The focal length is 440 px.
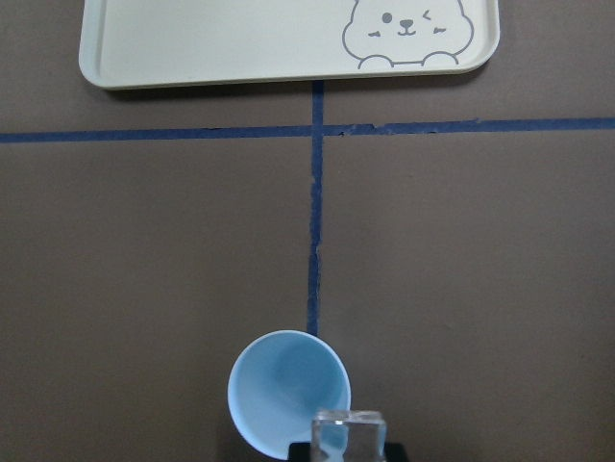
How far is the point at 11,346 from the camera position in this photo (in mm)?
392

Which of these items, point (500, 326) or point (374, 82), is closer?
point (500, 326)

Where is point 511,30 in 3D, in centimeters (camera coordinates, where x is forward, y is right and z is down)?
(38.1, 17.4, -17.1)

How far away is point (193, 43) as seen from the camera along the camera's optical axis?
1.367ft

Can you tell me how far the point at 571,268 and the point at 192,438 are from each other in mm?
329

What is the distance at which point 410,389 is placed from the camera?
0.345 metres

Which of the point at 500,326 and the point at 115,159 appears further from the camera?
the point at 115,159

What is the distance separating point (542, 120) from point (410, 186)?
0.120 meters

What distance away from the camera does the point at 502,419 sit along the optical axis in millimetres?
333

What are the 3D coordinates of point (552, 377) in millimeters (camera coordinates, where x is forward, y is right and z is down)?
(333, 183, 111)

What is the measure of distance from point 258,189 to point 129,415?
0.218 m

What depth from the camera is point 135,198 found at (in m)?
0.400

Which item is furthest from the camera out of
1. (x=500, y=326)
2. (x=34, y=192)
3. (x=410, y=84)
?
(x=34, y=192)

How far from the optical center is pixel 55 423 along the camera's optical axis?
0.375 meters

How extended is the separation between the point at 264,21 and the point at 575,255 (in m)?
0.333

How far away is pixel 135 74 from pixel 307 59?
0.164 metres

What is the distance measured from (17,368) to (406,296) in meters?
0.342

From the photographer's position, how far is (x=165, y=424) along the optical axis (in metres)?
0.364

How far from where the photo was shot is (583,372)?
0.331m

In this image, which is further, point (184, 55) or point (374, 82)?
point (184, 55)

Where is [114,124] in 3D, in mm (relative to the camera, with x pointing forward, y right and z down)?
(414, -181, -98)

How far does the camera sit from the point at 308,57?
399mm

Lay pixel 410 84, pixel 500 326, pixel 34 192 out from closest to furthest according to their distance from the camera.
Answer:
pixel 500 326
pixel 410 84
pixel 34 192
